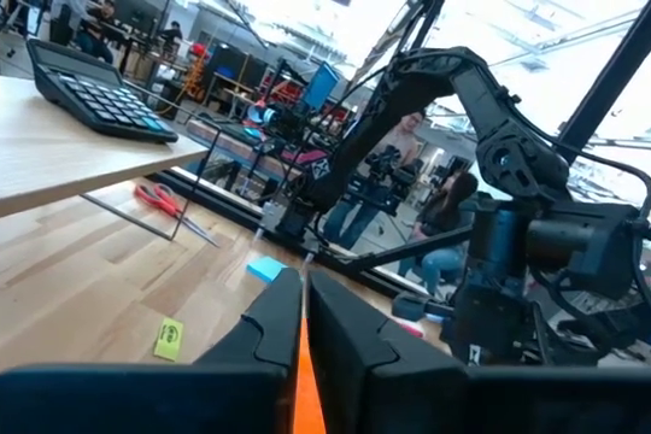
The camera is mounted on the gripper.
Input: Straight-line distance, gripper fingertips to the small yellow-green eraser? No need to be exact. Reply in plain English.
Output: The straight-line distance between the gripper tips and the small yellow-green eraser is 30 cm.
